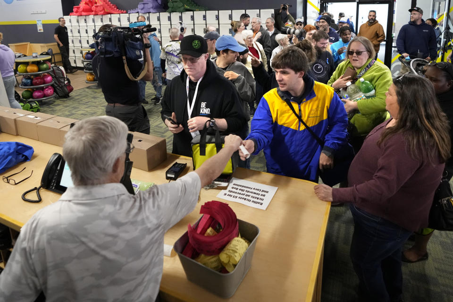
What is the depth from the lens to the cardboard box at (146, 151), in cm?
226.8
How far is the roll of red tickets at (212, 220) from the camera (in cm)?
129.2
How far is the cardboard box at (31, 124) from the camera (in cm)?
283.0
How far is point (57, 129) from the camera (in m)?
2.678
